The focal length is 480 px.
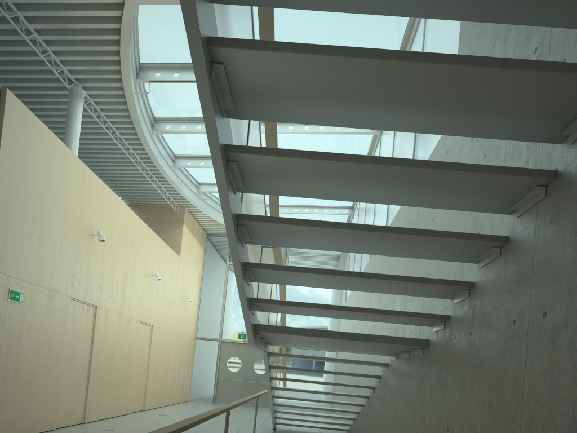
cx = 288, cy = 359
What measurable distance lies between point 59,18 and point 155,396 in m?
8.02

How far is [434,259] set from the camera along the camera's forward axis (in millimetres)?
3113

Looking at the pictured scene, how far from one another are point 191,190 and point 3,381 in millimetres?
8082

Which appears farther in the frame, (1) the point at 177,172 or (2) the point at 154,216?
(2) the point at 154,216

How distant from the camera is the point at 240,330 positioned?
1604 centimetres

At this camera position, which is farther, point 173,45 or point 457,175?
point 173,45

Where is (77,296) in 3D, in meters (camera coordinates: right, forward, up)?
(-3.33, 7.54, 1.00)

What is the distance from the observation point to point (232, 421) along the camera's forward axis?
10893 mm

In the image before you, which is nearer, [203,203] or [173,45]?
[173,45]

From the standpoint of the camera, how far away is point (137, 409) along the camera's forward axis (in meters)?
10.9

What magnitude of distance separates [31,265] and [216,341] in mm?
9898

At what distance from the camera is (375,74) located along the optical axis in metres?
1.80

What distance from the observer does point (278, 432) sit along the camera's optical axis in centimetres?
958

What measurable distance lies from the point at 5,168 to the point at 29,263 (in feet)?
3.78

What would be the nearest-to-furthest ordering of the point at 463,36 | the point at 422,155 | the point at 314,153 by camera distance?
the point at 314,153, the point at 463,36, the point at 422,155

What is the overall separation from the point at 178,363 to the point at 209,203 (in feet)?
15.3

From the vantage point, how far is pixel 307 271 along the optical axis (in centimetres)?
315

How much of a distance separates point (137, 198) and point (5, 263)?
7738mm

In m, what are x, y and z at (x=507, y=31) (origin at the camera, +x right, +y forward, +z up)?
(1.35, 2.93, 2.01)

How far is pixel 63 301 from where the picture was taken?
7126 mm

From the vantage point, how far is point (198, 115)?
9.15 metres

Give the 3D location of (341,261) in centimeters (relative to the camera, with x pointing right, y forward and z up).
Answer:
(178, 1604, 328)

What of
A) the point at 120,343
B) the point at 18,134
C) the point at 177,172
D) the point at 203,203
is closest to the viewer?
the point at 18,134
